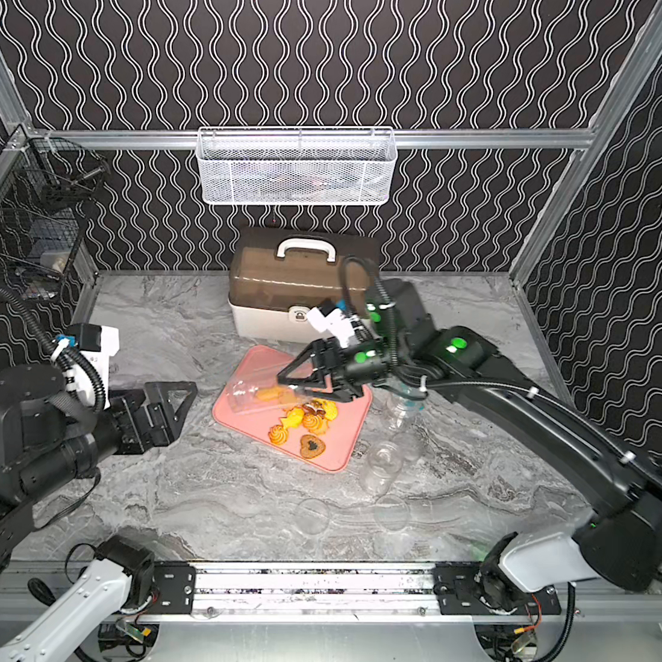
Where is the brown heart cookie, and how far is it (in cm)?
(309, 446), 90.9 cm
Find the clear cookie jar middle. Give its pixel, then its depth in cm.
(384, 462), 89.8 cm
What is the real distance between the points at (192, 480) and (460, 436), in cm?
55.5
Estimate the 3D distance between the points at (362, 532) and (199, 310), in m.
0.639
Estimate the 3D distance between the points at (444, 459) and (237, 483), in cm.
41.8
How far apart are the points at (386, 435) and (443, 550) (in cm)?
23.0
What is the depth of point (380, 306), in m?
0.548
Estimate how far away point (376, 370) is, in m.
0.601
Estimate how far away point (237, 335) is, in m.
1.090
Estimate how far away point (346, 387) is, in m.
0.605
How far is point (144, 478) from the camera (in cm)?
87.9
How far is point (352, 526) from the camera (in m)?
0.825
